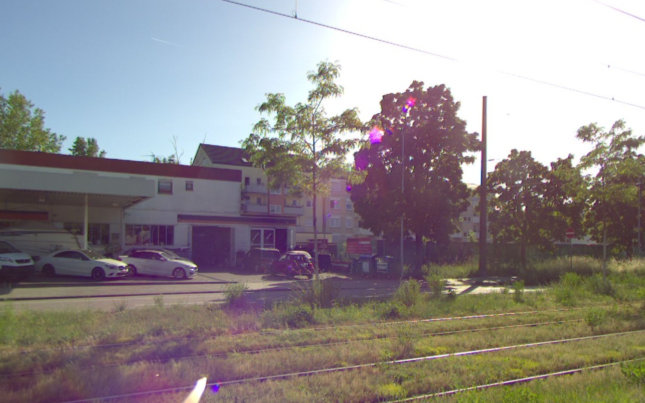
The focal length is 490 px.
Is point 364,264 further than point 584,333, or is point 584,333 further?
point 364,264

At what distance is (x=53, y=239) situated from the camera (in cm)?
2731

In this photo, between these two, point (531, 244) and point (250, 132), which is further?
point (531, 244)

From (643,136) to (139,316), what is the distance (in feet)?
58.4

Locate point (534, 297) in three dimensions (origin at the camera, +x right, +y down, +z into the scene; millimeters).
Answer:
(6286, 2747, 14714)

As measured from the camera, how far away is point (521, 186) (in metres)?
40.4

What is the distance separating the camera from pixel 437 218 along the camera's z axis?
30.2 metres

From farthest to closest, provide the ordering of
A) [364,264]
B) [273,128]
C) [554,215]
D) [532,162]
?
1. [532,162]
2. [554,215]
3. [364,264]
4. [273,128]

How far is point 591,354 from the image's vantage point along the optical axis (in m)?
7.31

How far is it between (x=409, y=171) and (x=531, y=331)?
23.8 m

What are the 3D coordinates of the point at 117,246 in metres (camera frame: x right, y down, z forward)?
(-14.47, 3.05, 34.29)

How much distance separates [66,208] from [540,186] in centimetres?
3651

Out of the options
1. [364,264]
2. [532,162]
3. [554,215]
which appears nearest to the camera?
[364,264]

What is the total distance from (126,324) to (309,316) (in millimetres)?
3762

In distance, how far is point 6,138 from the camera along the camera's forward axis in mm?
53199

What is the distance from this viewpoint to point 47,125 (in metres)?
61.3

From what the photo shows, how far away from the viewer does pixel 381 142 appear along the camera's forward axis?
3446 cm

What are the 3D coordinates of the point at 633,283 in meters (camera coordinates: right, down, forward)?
(11.90, 3.06, 19.09)

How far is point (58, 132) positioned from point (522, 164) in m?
52.7

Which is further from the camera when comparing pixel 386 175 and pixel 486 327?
pixel 386 175

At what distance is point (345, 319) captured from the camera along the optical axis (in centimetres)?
1064

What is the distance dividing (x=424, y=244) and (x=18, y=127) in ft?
155

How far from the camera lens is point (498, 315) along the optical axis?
36.7ft
